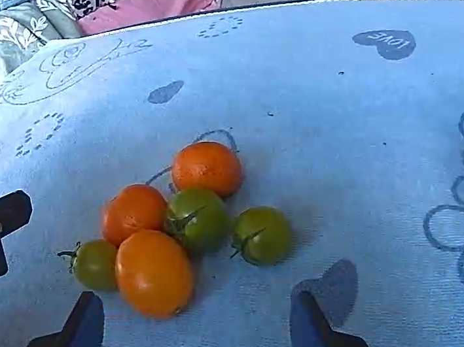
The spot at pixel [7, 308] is 0 mm above the table.
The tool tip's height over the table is 53 mm.
